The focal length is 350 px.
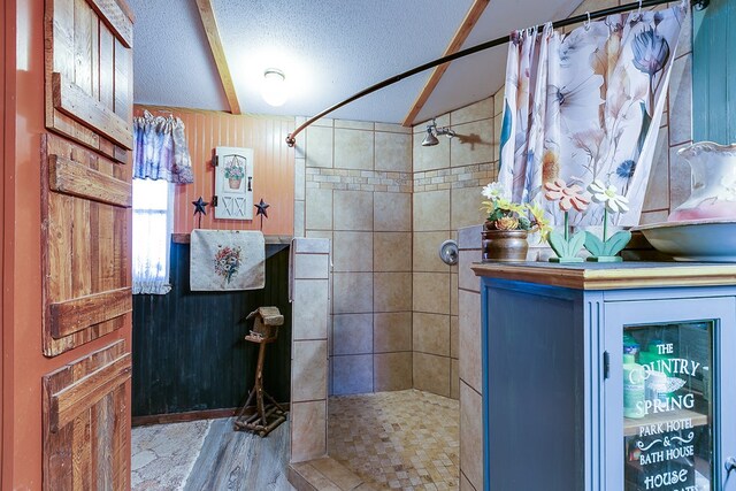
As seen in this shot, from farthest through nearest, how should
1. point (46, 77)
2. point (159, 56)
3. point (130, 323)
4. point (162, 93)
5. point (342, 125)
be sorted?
point (342, 125) → point (162, 93) → point (159, 56) → point (130, 323) → point (46, 77)

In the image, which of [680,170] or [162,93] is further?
[162,93]

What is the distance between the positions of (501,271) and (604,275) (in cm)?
25

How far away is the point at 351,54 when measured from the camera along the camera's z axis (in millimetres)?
1898

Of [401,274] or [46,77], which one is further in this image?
[401,274]

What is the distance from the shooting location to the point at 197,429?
221 centimetres

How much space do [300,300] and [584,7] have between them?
1.86 metres

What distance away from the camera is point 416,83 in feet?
7.25

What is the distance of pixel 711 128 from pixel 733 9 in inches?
12.4

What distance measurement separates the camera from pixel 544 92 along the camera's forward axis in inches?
45.6

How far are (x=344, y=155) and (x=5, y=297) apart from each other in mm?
2227

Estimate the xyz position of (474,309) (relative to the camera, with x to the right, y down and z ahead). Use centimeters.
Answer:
(35, 21, 113)

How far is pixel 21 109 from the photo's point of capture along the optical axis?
0.71 meters

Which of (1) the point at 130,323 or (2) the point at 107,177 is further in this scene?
(1) the point at 130,323

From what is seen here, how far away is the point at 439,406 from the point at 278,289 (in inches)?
56.3

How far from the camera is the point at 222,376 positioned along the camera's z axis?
2.39 m

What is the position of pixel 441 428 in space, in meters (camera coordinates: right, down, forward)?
(0.46, 1.14, 2.16)

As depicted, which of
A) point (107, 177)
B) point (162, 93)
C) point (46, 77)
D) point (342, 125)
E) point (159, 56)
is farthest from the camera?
point (342, 125)

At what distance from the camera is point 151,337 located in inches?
90.4

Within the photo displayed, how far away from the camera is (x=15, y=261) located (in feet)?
2.32

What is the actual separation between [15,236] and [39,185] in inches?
5.0

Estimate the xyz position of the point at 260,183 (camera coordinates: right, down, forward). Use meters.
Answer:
(-0.79, -0.46, 2.55)

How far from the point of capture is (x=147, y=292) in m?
2.27
